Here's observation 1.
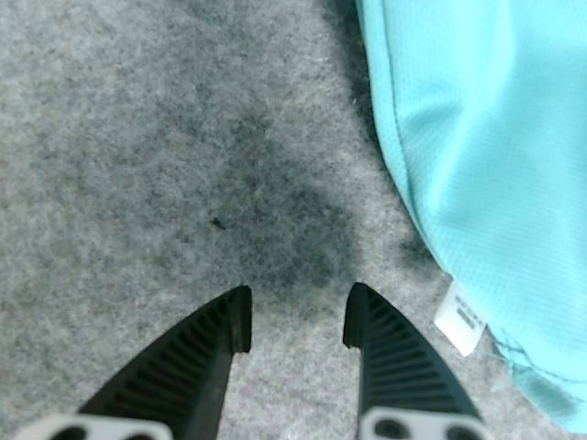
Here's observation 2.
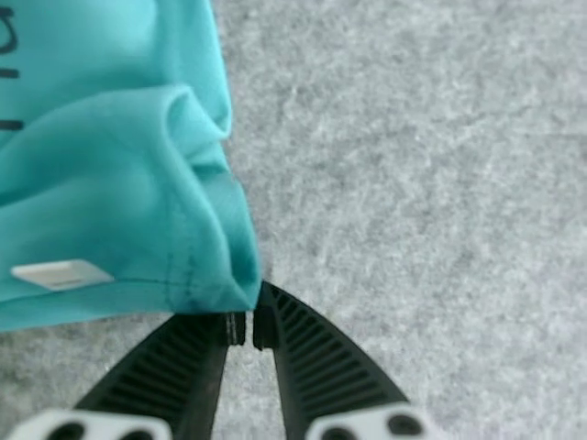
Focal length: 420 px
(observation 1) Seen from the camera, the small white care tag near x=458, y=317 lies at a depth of 14 centimeters.
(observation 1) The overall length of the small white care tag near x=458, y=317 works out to 2 centimeters.
